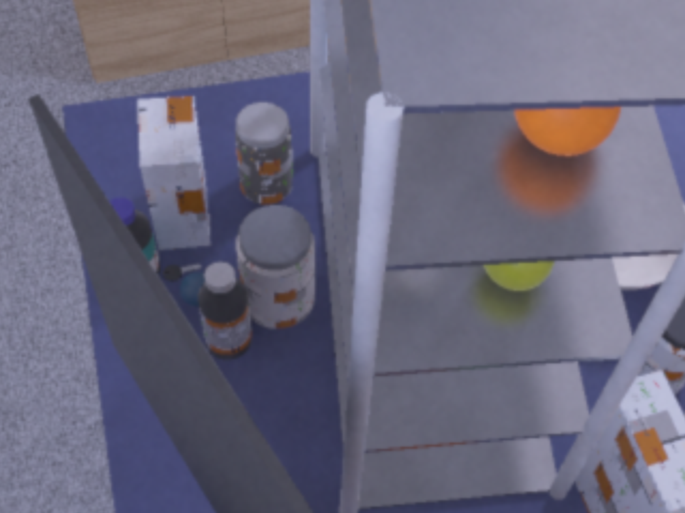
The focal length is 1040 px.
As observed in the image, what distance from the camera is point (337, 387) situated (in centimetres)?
119.1

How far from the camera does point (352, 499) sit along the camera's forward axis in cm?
105.4

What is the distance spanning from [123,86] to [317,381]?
4.758 feet

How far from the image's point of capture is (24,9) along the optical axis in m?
2.576

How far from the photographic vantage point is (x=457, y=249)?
2.308ft

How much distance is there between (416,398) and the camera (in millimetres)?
1000

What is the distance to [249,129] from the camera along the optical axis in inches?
48.19

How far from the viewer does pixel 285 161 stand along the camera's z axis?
4.145ft

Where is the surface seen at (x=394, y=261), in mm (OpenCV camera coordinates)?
(35, 4, 697)

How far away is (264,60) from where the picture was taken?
251.4cm

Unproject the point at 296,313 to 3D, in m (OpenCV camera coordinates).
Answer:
(-0.052, 0.065, 1.206)

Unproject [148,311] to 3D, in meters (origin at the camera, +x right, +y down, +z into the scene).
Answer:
(-0.131, 0.037, 0.726)

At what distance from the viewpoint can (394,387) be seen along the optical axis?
39.60 inches
